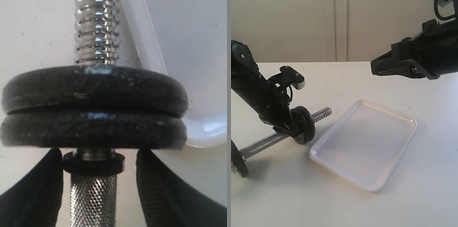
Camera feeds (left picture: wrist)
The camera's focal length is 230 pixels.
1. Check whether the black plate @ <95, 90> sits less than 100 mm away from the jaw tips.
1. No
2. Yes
2
